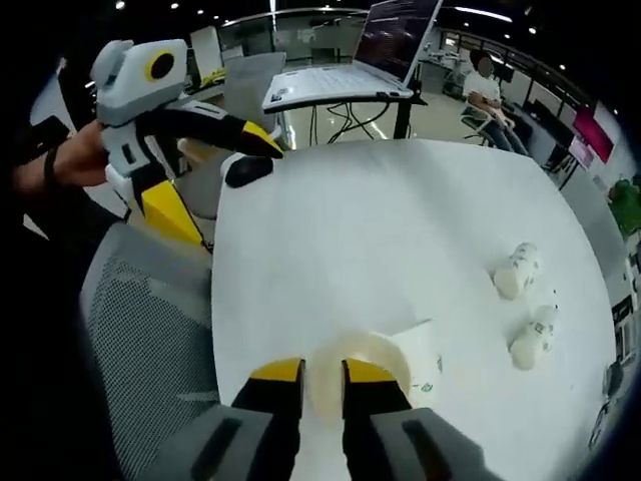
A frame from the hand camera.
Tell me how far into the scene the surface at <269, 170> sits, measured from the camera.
39.1 cm

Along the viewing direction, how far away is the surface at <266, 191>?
36.6 cm

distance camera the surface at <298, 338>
23.5 cm

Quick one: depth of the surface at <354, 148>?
42.7 cm

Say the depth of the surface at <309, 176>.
38.0 cm

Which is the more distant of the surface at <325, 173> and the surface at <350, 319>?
the surface at <325, 173>

